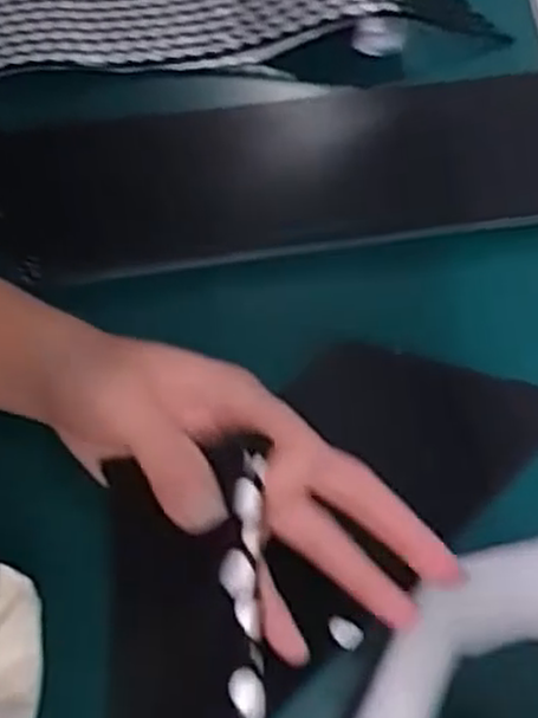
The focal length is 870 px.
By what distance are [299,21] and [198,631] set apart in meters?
0.346

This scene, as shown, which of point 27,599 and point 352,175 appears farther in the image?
point 352,175

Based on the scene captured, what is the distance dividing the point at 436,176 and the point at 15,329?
285mm

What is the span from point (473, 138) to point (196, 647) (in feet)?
1.052

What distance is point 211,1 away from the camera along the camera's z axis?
53.2 centimetres

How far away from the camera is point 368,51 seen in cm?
52.1

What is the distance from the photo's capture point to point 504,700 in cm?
29.4

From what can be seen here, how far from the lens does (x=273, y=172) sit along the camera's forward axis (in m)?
0.509

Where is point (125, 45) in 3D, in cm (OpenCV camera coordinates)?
(-8.7, -18.9, 52.2)

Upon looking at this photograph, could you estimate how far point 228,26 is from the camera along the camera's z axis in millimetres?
523

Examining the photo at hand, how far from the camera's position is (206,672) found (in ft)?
1.295

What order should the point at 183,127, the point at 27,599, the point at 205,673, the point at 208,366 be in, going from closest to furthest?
the point at 208,366
the point at 27,599
the point at 205,673
the point at 183,127

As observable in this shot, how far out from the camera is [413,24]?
51.8 cm

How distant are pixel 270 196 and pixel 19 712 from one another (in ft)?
1.037

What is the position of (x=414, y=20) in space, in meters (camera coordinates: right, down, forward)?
(0.084, -0.197, 0.519)

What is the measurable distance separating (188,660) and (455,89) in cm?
34.1

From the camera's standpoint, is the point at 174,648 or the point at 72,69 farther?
the point at 72,69

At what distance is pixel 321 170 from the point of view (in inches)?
20.20

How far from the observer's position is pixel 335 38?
515 millimetres

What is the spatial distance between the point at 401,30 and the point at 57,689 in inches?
15.92

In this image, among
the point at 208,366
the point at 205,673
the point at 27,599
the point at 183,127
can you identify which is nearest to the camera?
the point at 208,366

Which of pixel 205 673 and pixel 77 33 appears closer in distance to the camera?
pixel 205 673

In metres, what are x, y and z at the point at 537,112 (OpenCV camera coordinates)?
(0.150, -0.138, 0.504)
